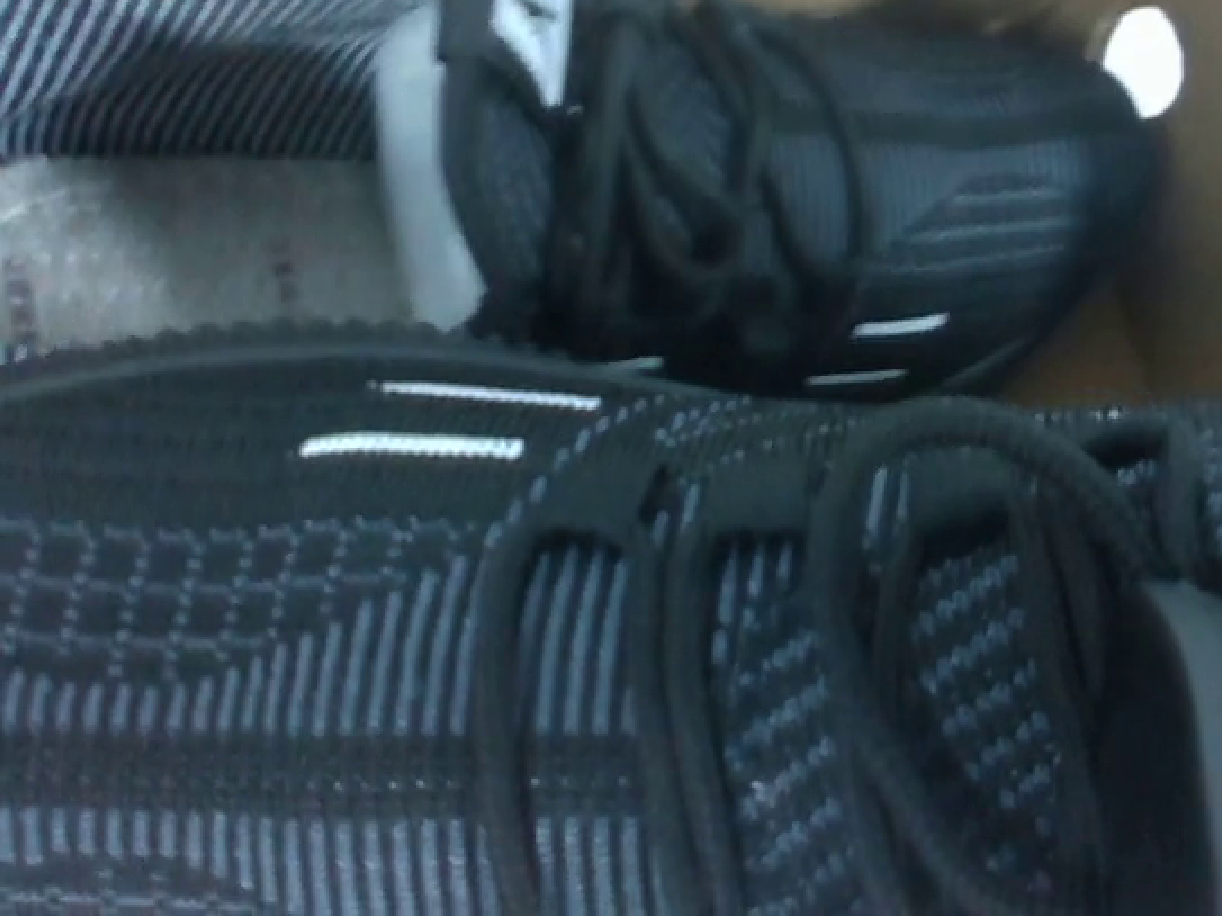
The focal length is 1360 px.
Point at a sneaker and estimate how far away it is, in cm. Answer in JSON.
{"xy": [658, 174], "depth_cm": 22.4}
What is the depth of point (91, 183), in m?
0.259
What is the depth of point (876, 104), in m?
0.256
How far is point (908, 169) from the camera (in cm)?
25.8
